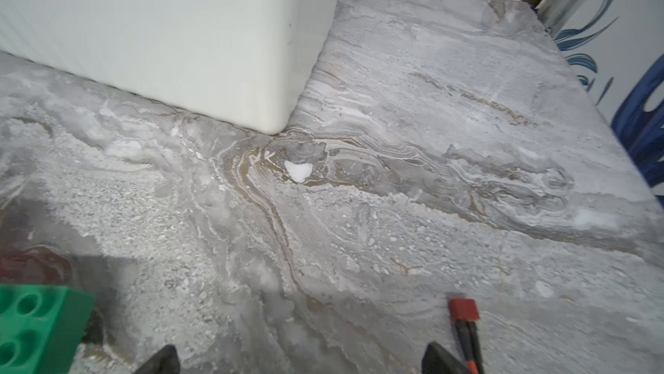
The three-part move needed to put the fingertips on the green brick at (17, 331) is 118 mm left, 3 mm up and 8 mm forward.
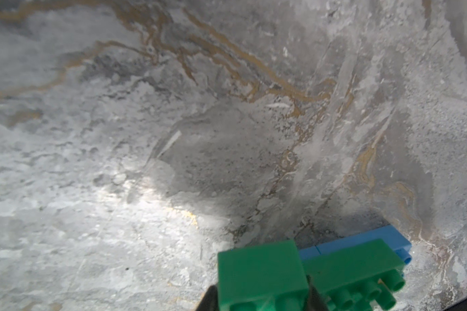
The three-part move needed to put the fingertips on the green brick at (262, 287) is 1 mm left, 12 mm up and 4 mm back.
